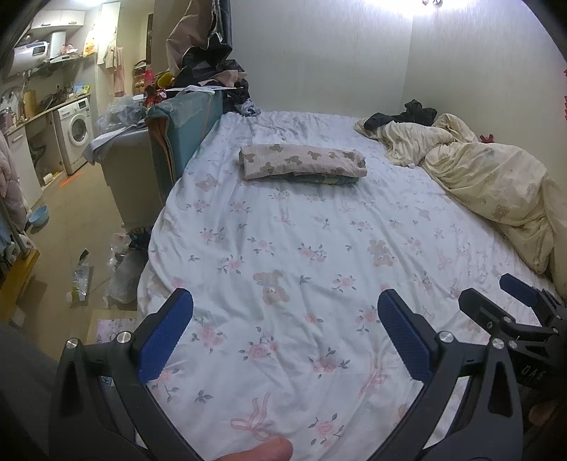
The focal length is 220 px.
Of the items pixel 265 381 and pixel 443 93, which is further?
pixel 443 93

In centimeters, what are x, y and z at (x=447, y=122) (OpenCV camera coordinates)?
(90.2, -58.6, 85.5)

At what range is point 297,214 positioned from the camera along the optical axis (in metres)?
0.481

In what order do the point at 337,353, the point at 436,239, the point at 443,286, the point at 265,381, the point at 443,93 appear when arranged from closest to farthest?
the point at 265,381, the point at 337,353, the point at 443,286, the point at 436,239, the point at 443,93

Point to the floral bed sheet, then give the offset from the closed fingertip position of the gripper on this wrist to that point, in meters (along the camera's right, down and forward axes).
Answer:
(301, 248), offset (0.032, 0.002, 0.268)

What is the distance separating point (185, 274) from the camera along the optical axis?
1.008 ft

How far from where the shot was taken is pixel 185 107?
47.8cm

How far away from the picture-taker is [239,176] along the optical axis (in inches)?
22.39

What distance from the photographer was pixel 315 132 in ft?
3.335

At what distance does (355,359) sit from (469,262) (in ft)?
1.300

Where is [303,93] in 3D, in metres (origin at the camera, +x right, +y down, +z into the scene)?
(0.142, -1.004, 1.401)

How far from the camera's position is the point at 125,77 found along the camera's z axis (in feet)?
5.802

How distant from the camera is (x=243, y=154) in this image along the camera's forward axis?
587 mm

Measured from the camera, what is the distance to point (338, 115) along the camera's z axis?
1508 millimetres

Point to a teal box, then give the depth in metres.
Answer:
(184, 134), 0.503 metres

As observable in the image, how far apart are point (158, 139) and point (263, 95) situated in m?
1.220

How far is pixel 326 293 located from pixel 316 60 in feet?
5.369

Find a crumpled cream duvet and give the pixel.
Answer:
(488,181)

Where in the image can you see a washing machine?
(76, 131)

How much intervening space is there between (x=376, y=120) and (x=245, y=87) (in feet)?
2.725

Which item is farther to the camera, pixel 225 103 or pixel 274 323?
pixel 225 103
